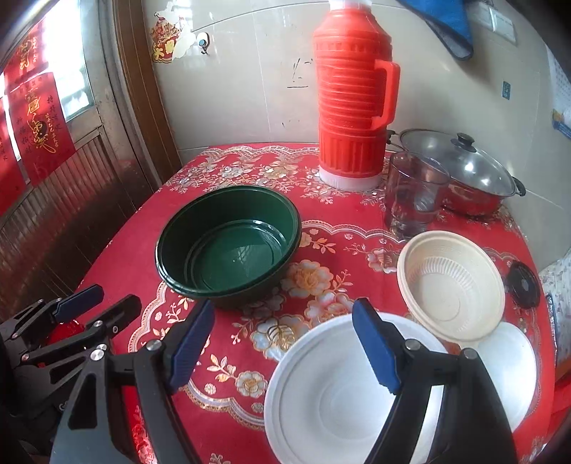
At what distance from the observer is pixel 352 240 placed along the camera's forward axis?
11.55 inches

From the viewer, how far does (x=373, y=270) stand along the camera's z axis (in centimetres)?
25.6

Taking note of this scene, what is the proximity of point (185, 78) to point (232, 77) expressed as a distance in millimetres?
164

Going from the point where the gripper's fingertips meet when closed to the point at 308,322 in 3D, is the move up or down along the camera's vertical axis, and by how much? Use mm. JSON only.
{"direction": "down", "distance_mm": 49}

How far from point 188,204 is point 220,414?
26.2 cm

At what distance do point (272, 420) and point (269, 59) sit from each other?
640 mm

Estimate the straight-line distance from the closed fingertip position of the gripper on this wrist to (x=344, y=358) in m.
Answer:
0.095

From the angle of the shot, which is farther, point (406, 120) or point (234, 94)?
point (234, 94)

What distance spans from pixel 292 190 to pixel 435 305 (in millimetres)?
295

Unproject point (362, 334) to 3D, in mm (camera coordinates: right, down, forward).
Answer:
(40, 47, 99)

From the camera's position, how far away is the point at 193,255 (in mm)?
291

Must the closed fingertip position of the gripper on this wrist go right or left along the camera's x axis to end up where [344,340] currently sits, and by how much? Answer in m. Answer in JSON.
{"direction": "right", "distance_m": 0.050}

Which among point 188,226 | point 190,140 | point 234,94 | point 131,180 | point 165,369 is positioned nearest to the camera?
point 165,369

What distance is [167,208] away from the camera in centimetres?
40.4

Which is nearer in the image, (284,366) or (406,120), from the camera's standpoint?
(284,366)

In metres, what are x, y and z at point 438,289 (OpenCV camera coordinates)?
(0.194, 0.059, 0.219)

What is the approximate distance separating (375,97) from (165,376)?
36.6 centimetres

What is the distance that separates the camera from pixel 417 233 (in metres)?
0.271

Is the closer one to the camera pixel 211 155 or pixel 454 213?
pixel 454 213

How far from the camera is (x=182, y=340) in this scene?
0.077 meters

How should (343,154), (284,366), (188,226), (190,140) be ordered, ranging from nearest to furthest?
(284,366) < (188,226) < (343,154) < (190,140)

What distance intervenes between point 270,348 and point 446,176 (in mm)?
293

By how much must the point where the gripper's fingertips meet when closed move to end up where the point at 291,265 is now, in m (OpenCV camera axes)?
(0.009, -0.006, 0.146)

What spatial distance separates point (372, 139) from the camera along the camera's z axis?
0.988 ft

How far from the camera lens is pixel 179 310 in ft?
0.795

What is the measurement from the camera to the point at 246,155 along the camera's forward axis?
525 mm

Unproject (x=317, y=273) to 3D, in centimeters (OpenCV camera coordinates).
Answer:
(4.2, 3.8, 26.3)
